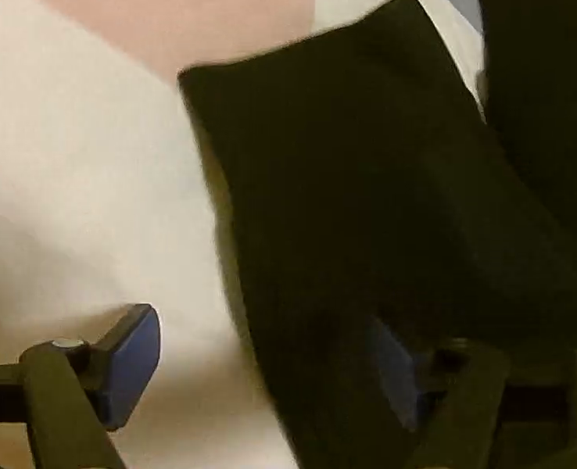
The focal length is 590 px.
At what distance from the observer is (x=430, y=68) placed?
0.685ft

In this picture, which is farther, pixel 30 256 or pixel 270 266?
pixel 270 266

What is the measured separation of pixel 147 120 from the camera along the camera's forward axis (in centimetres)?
16.8

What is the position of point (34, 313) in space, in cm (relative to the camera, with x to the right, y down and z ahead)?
(-7.1, 2.3, 15.2)

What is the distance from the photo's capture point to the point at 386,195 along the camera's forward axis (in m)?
0.182

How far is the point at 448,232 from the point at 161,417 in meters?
0.104

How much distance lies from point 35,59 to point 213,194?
6.8 cm

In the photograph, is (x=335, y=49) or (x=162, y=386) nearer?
(x=162, y=386)

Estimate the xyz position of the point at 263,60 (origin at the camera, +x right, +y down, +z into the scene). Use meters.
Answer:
(-0.008, -0.056, 0.183)

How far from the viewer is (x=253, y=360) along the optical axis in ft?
0.592

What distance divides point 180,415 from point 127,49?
11.0cm

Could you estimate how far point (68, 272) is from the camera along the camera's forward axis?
15.9 centimetres

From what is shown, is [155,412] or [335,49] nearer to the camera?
[155,412]

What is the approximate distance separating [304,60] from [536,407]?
0.139 meters

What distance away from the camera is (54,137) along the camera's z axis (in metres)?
0.155

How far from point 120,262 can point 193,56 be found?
66 mm

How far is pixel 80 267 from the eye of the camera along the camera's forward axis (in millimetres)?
161

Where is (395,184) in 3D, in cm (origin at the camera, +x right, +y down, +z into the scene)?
(3.4, -1.5, 18.2)

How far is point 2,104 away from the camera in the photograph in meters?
0.147

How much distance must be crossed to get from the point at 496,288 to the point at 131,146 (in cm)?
12.3

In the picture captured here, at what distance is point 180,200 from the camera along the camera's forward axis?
175mm
